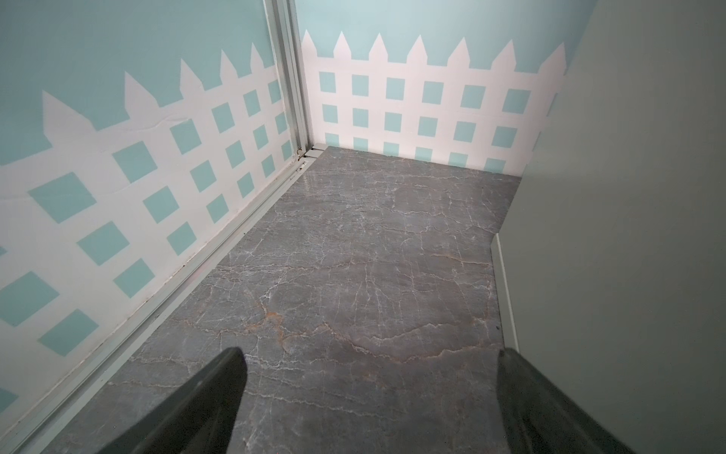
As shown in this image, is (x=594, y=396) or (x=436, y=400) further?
(x=436, y=400)

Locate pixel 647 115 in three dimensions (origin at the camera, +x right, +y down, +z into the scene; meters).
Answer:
(0.116, -0.040, 0.105)

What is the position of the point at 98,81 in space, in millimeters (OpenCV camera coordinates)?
(-230, -109, 216)

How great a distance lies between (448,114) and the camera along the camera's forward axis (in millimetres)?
407

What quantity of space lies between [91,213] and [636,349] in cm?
37.8

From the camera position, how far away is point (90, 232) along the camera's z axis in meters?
0.230

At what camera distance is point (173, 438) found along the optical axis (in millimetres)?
66

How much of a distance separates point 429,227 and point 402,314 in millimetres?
115

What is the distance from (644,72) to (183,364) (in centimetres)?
32.1

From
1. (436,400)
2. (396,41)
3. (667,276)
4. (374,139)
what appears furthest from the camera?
(374,139)

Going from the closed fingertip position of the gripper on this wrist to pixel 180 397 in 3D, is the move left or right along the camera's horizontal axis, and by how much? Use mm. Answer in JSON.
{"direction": "left", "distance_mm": 51}

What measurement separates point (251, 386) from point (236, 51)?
0.371 metres

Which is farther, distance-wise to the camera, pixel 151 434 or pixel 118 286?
pixel 118 286

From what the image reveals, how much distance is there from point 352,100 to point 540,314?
1.310 feet

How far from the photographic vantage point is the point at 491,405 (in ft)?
0.574

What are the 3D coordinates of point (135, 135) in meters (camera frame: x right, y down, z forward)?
(-0.228, -0.077, 0.248)

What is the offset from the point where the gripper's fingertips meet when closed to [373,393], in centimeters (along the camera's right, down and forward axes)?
(0.5, 6.5, 8.7)

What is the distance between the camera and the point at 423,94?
0.401 meters

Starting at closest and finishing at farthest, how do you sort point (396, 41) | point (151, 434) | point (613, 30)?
point (151, 434), point (613, 30), point (396, 41)

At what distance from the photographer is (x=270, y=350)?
0.664 ft

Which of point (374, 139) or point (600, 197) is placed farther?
point (374, 139)

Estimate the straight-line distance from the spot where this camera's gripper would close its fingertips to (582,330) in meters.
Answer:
0.111

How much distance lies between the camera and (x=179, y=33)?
0.269 meters

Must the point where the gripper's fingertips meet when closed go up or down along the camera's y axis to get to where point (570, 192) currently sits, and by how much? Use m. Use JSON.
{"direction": "up", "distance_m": 0.066}

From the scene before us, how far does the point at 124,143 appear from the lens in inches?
9.52

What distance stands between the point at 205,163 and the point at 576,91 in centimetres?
38.1

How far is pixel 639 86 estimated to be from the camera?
112 millimetres
